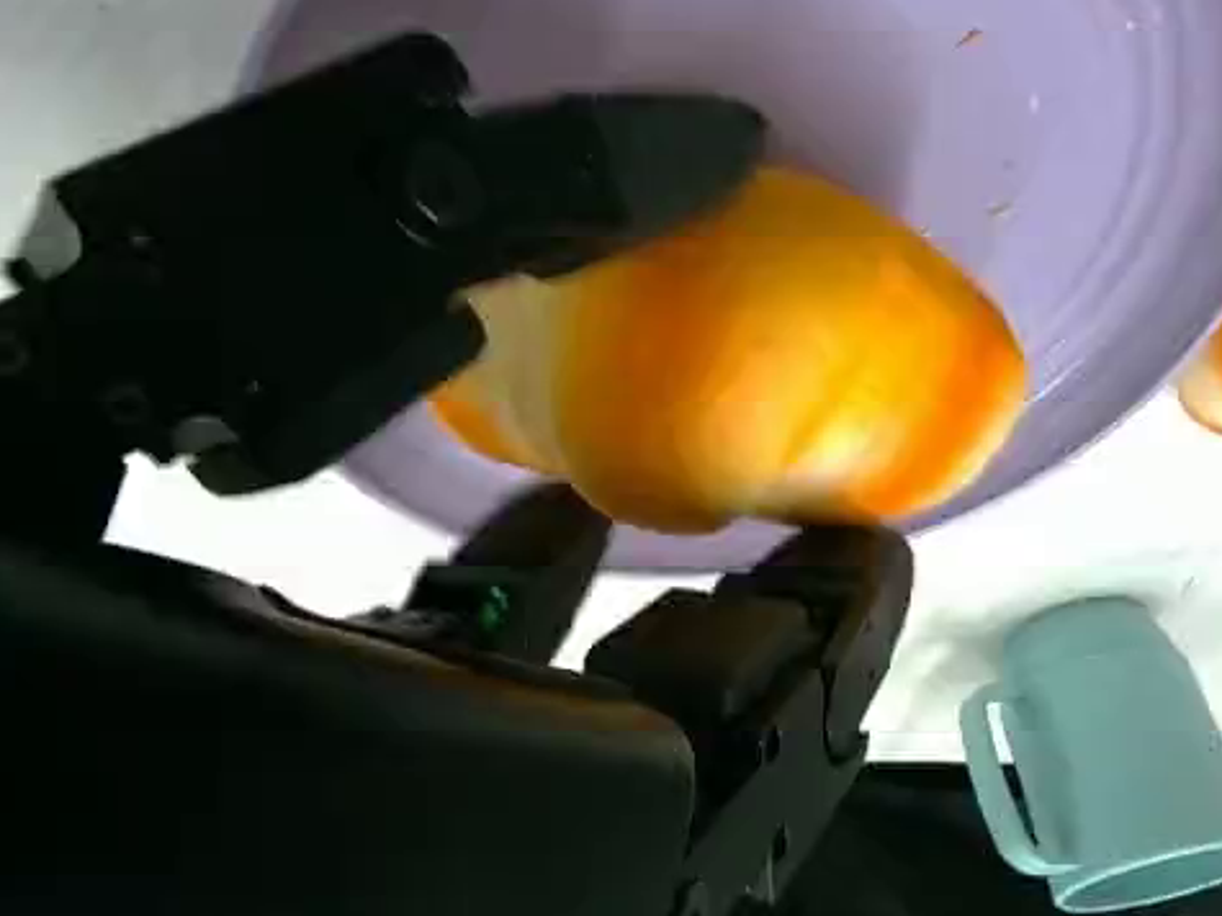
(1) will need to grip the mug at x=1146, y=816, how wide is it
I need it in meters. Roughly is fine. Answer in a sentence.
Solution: Side to side, the width of the mug at x=1146, y=816 is about 0.09 m.
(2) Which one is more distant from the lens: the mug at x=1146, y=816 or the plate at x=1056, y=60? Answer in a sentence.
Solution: Of the mug at x=1146, y=816 and the plate at x=1056, y=60, the camera is farther from the mug.
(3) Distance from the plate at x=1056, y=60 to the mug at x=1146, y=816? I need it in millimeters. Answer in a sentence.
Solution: Measured in 3D, the distance from the mug at x=1146, y=816 to the plate at x=1056, y=60 is 247 mm.
